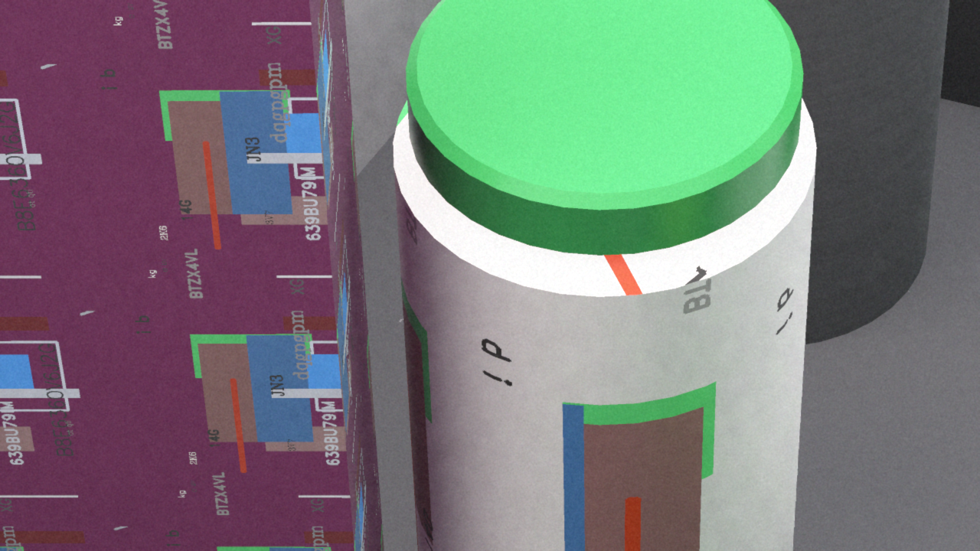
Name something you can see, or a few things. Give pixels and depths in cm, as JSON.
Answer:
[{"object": "jar", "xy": [605, 274], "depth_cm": 59.5}]

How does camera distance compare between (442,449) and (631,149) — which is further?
(442,449)

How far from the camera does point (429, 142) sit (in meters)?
0.598

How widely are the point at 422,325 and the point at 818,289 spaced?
0.489 feet

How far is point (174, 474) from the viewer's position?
62.1 cm

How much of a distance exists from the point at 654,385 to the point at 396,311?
0.170 metres

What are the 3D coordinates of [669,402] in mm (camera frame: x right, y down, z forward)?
(32, 23, 617)

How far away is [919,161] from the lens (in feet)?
2.449

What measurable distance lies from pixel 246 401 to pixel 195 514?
0.033 metres

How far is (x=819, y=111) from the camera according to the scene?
0.714m

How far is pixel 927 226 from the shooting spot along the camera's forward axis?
0.776m

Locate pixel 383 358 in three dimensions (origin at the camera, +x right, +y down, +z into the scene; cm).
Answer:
(-2.4, 1.8, 76.4)

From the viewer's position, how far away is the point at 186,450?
616 millimetres

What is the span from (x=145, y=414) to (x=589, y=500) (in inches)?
3.34

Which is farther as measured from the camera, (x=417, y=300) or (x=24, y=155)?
(x=417, y=300)

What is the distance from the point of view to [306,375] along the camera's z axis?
0.601 m

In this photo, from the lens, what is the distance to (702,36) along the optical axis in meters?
0.612

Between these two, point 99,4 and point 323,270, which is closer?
point 99,4
